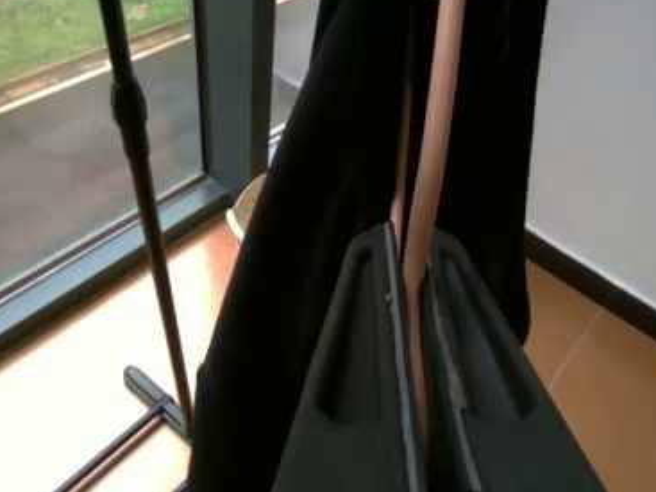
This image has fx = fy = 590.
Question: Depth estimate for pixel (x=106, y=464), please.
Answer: The camera is 1118 mm from pixel (x=106, y=464).

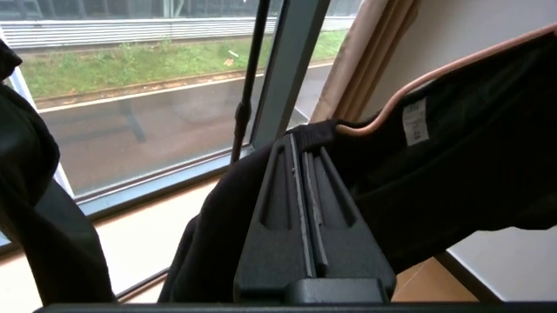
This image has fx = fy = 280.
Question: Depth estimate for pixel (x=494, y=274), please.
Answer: The camera is 1237 mm from pixel (x=494, y=274).

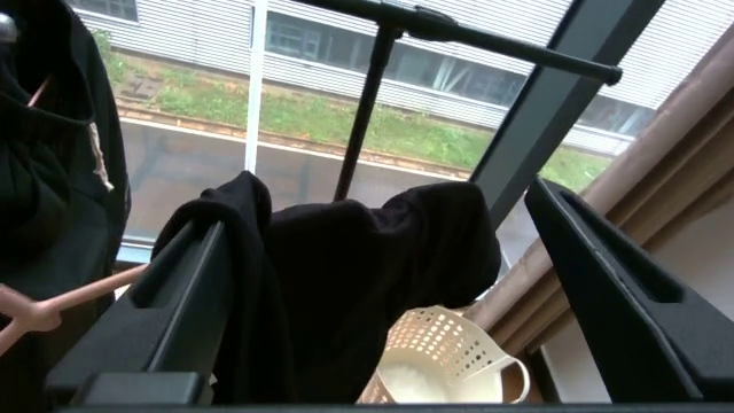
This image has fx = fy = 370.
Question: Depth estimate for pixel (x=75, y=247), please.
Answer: The camera is 365 mm from pixel (x=75, y=247).

